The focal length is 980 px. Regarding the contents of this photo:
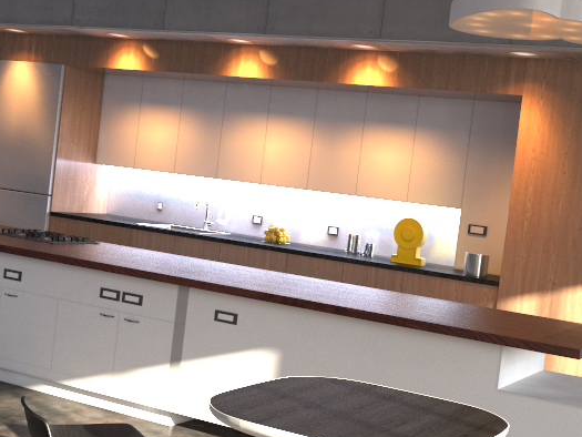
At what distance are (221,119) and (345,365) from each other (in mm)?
4159

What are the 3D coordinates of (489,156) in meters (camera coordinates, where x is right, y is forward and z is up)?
(1.61, 7.88, 0.50)

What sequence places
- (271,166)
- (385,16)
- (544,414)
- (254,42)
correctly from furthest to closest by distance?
(271,166), (254,42), (385,16), (544,414)

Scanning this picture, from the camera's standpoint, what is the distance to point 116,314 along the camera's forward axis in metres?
6.35

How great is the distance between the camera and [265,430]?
2725mm

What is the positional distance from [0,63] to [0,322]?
148 inches

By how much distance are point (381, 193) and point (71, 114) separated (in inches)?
127

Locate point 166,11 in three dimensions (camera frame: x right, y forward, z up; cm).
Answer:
(-103, 822, 172)

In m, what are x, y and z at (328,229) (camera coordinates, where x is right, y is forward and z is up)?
(0.34, 8.85, -0.10)

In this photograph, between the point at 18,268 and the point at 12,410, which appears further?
the point at 18,268

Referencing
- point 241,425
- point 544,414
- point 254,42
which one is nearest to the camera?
point 241,425

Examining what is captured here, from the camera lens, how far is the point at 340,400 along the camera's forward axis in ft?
10.3

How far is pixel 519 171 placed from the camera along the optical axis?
7191 millimetres

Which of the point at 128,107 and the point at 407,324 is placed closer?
the point at 407,324

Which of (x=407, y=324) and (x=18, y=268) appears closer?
(x=407, y=324)

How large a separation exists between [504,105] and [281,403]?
17.5 ft

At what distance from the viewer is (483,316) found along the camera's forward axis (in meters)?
5.67

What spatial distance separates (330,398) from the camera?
10.4 feet

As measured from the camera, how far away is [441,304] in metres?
6.06

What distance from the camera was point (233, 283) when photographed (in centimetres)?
594

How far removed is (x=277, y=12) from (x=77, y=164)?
302 centimetres

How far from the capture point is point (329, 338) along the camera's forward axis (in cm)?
558

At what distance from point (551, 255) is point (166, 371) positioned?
2895 millimetres
